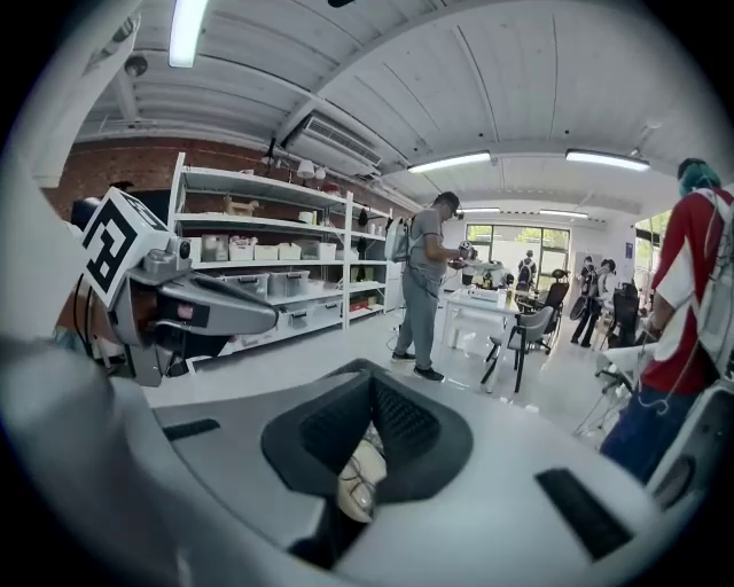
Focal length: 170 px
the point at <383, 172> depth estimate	286 cm
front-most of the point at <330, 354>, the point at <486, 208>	The point at <330, 354>
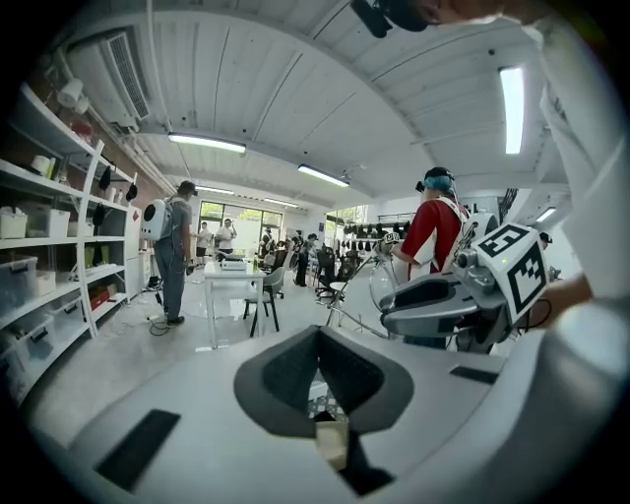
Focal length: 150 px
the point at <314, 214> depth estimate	479 cm
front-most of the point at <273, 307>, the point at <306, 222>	The point at <273, 307>
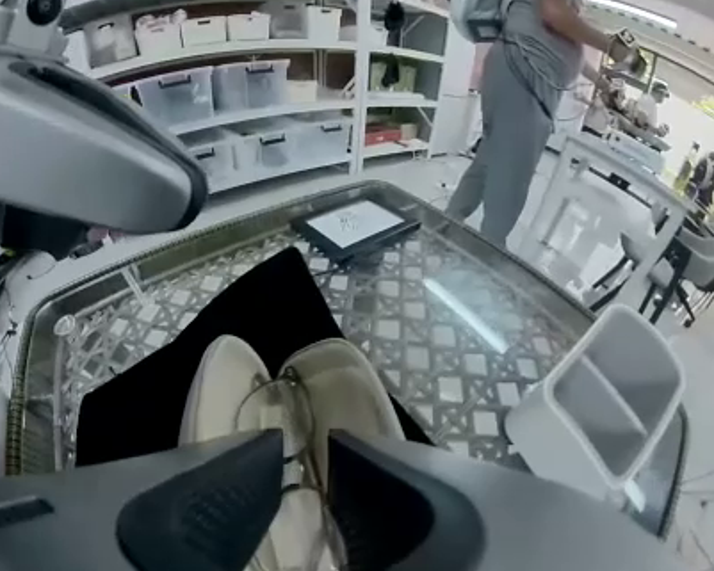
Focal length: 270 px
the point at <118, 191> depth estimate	6 cm
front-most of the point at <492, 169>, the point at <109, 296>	The point at <109, 296>
